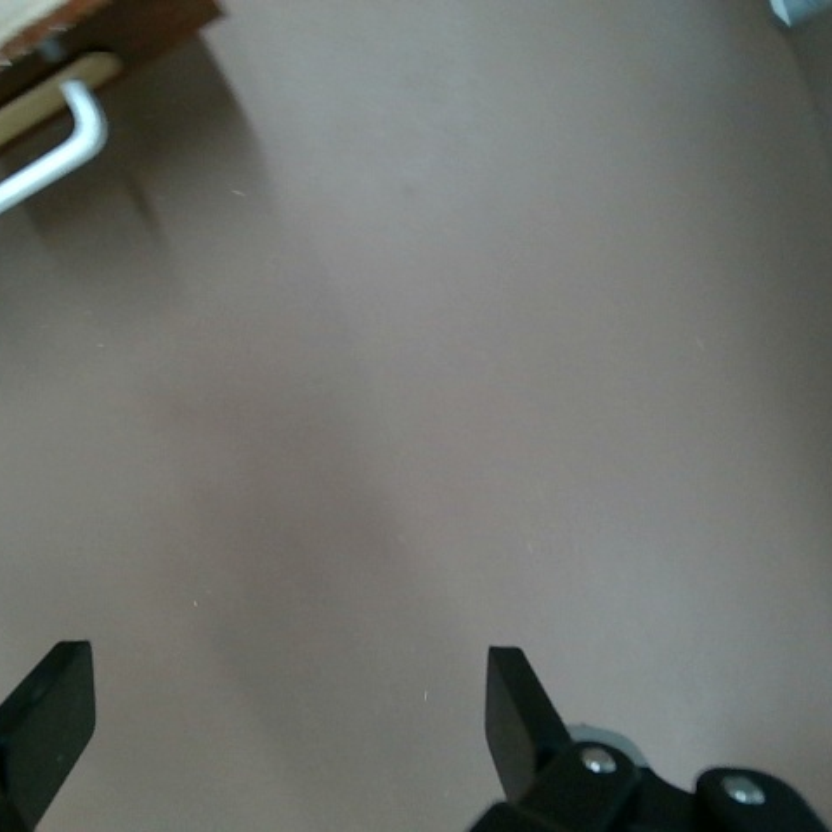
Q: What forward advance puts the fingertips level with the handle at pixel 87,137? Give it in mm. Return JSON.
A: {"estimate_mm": 192}
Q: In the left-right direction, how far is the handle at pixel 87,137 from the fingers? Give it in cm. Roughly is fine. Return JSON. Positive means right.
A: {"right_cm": -11}
